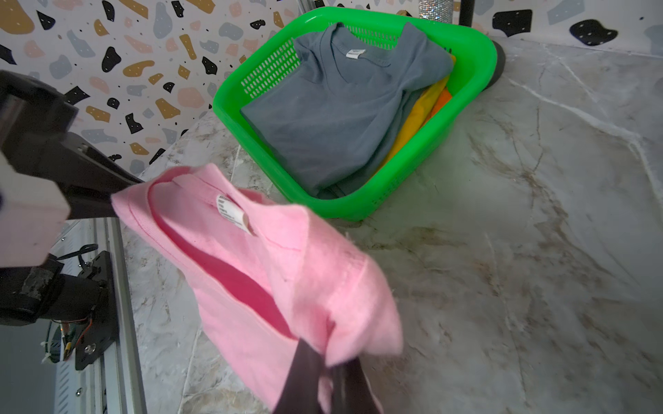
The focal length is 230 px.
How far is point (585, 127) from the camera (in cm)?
25.8
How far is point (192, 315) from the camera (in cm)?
33.2
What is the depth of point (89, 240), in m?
0.523
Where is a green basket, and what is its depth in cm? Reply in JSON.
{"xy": [376, 28], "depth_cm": 34.1}
